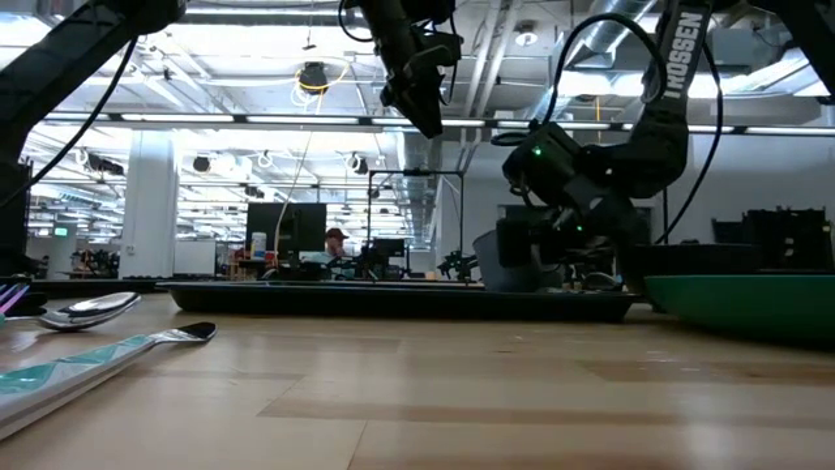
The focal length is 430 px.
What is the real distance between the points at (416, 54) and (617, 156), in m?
0.261
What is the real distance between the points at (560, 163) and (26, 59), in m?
0.519
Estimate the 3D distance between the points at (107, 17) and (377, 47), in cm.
30.6
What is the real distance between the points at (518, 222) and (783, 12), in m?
0.336
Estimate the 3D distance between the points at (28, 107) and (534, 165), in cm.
48.8
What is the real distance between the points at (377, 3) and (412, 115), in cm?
15.2
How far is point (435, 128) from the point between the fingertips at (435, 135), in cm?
2.3
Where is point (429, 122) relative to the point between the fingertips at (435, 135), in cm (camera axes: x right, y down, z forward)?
-0.8, -1.1, -2.9
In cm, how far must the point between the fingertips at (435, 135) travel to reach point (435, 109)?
4.3
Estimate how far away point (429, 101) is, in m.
0.584
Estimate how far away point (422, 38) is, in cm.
57.7
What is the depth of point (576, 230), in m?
0.439
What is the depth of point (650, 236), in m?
0.512
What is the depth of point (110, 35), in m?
0.431
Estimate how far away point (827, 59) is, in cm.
40.4
